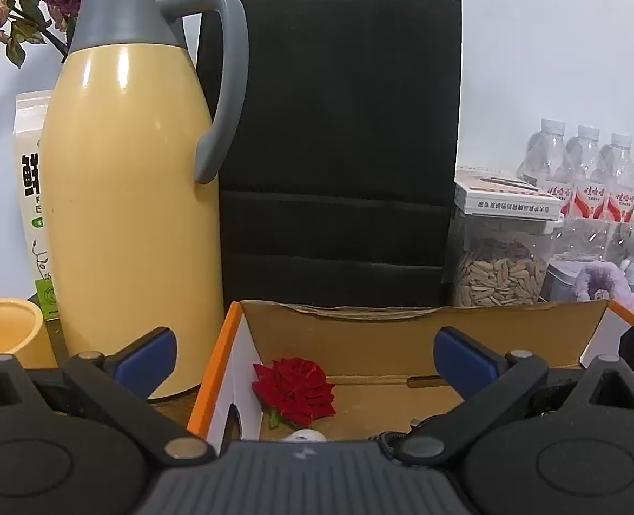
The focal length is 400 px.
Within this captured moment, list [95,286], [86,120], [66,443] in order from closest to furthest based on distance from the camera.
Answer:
[66,443] < [86,120] < [95,286]

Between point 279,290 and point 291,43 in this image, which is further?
point 279,290

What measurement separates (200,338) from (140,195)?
0.382 ft

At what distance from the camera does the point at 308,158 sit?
370mm

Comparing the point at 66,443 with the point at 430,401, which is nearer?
the point at 66,443

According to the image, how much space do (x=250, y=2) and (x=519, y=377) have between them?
14.97 inches

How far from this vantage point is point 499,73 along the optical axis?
1.409ft

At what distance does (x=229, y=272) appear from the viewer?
1.328 feet

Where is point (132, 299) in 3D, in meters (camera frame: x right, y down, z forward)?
(-0.120, 0.029, 0.243)

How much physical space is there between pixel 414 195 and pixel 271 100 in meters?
0.160

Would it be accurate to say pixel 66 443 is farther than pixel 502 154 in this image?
No

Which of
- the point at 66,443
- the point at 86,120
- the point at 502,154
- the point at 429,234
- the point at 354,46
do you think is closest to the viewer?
the point at 66,443

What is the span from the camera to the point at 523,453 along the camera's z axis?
0.179 feet

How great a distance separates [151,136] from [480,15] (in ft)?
1.376

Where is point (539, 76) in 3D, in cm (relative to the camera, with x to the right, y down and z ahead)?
(29.0, -22.8, 42.6)

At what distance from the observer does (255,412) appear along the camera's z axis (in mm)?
253

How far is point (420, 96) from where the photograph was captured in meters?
0.338

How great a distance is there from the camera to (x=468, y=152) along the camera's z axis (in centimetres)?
46.6

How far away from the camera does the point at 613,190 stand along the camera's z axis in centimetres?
43.1

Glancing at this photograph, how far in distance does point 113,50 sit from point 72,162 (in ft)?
0.247

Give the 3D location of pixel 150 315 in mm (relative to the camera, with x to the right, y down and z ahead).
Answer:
(-110, 39, 251)

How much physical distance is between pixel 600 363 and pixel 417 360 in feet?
0.749

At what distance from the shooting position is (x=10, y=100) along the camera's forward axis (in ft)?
1.458
